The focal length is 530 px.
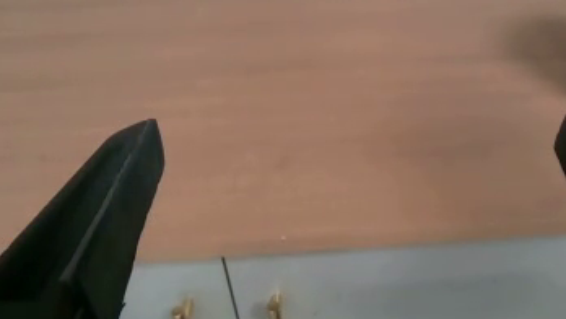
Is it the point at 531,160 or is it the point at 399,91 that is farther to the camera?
the point at 399,91

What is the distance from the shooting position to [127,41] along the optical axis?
680mm

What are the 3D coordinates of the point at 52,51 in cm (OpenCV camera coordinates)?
(-27.9, -13.2, 67.0)

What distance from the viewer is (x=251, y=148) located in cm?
48.4

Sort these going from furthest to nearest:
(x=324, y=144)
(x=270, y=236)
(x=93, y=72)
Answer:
(x=93, y=72)
(x=324, y=144)
(x=270, y=236)

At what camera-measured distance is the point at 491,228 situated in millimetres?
390

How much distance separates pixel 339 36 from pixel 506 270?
35.0cm

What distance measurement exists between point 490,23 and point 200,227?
0.476 m

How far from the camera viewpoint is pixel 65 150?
0.503 meters

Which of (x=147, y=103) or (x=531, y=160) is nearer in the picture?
(x=531, y=160)

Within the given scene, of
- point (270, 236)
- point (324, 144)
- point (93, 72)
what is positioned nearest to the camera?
point (270, 236)

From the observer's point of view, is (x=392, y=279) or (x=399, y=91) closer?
(x=392, y=279)

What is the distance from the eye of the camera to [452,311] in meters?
0.491

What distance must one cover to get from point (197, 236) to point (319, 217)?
0.093 metres

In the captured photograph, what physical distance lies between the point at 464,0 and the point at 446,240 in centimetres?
46.0

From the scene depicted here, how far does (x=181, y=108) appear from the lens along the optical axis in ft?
1.789

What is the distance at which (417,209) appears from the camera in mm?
407

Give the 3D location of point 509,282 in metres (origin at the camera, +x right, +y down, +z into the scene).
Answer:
(0.205, 0.111, 0.461)

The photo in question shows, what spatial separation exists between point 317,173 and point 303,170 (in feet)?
0.043

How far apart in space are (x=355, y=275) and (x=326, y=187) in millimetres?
81

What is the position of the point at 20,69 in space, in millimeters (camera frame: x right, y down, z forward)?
(-303, -105, 640)

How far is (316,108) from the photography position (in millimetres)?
529

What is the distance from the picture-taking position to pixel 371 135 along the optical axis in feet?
1.600
